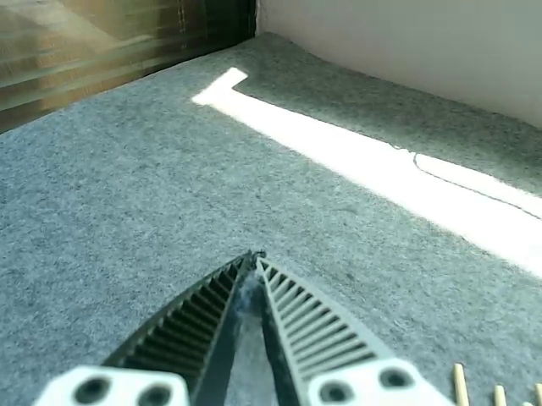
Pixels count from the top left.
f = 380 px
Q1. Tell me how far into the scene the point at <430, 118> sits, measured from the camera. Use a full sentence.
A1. In camera coordinates, the point at <430, 118> has a depth of 38.5 cm.

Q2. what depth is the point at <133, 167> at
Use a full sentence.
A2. The point at <133, 167> appears at a camera distance of 30.7 cm.

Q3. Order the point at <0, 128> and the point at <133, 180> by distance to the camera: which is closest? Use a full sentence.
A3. Between the point at <0, 128> and the point at <133, 180>, the one more in the foreground is the point at <133, 180>.

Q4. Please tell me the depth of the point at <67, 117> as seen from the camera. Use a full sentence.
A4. The point at <67, 117> lies at roughly 35.6 cm from the camera.

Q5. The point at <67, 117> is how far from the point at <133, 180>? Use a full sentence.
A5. The distance separating the point at <133, 180> and the point at <67, 117> is roughly 12.0 cm.

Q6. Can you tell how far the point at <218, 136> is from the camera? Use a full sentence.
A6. From the viewpoint of this photo, the point at <218, 136> is 34.6 cm away.

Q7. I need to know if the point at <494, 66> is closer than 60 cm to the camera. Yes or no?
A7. yes

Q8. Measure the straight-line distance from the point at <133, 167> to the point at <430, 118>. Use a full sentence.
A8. The straight-line distance between the point at <133, 167> and the point at <430, 118> is 28.7 cm.

